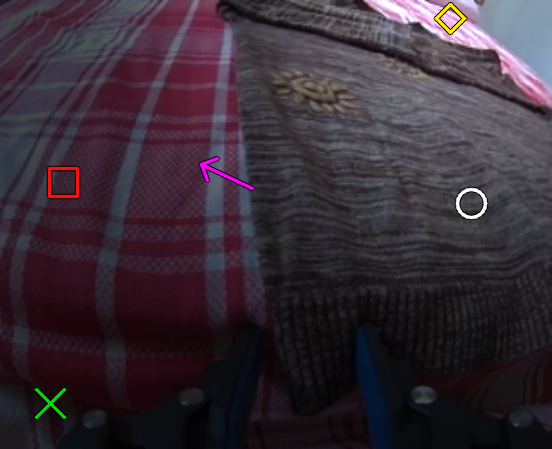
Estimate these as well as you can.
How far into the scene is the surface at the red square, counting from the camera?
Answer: About 0.127 m.
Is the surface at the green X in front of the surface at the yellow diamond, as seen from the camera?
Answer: Yes.
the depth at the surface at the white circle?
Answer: Its depth is about 0.163 m.
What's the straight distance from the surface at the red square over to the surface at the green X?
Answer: Best guess: 0.101 m.
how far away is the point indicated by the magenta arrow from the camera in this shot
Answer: About 0.148 m.
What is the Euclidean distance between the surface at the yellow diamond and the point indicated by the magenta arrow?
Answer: Straight line: 1.160 m.
